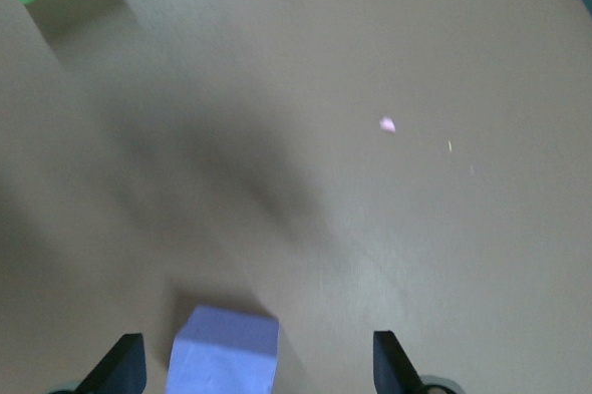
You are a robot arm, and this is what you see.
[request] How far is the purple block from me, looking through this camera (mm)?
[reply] approx. 224 millimeters
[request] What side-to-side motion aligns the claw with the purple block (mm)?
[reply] left 26 millimeters
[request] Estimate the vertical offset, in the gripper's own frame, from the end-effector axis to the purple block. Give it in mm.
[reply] down 54 millimeters
